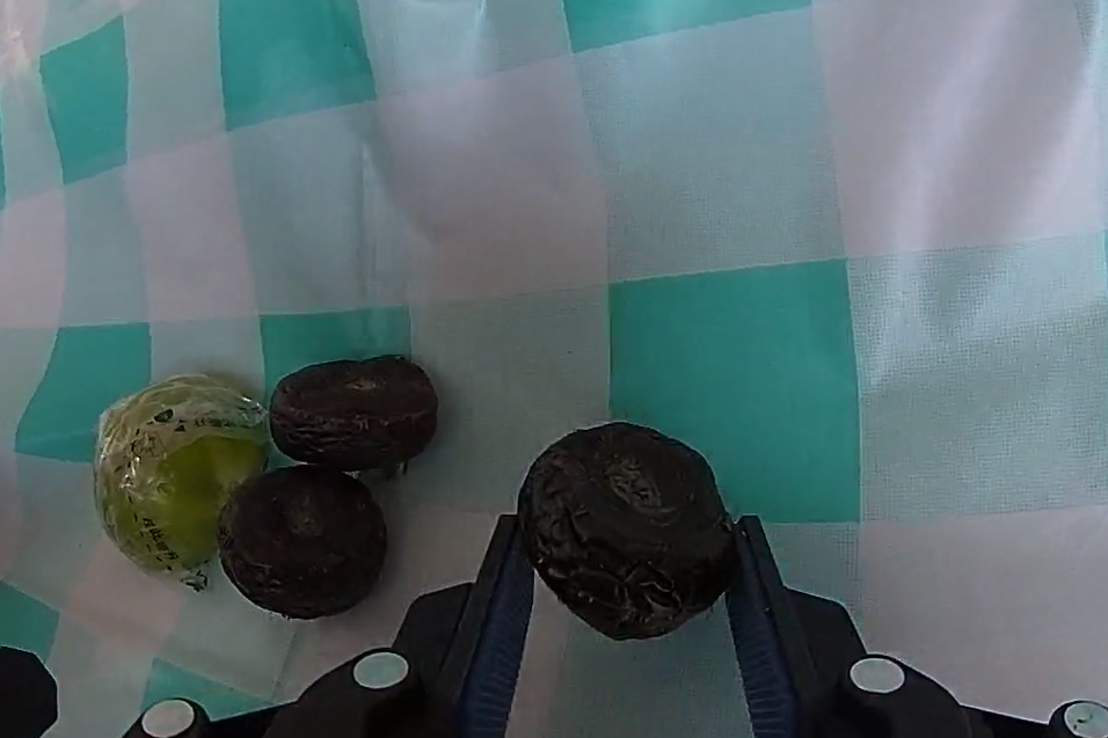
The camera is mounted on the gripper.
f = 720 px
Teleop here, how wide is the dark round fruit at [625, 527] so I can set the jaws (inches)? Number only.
1.3

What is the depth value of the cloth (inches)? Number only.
4.9

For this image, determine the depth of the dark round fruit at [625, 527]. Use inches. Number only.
4.2

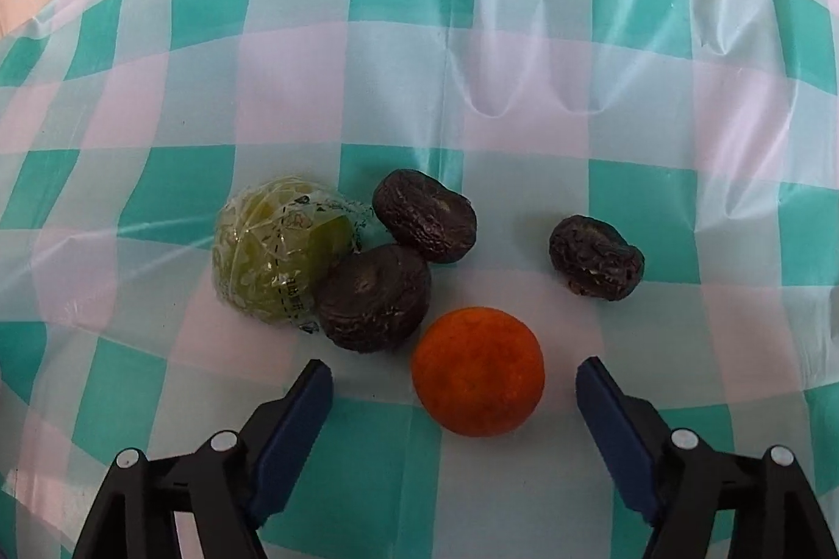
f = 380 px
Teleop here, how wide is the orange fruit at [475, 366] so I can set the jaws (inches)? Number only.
1.4

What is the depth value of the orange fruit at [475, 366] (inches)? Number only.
3.9

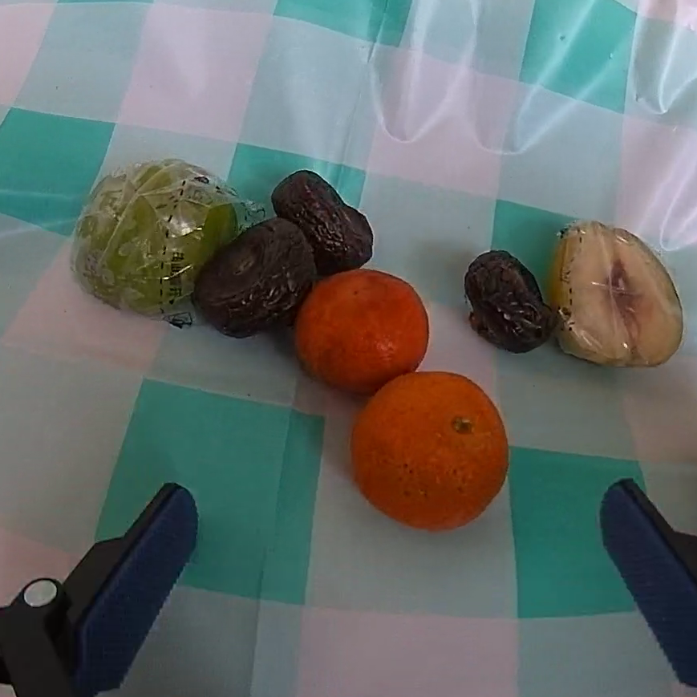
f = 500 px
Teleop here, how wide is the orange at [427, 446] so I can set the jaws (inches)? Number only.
1.6

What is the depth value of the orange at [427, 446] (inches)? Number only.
4.6

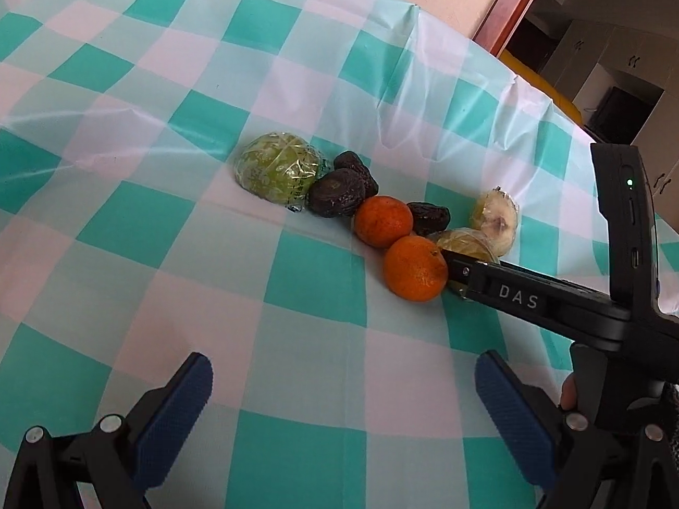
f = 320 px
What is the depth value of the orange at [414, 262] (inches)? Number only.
7.3

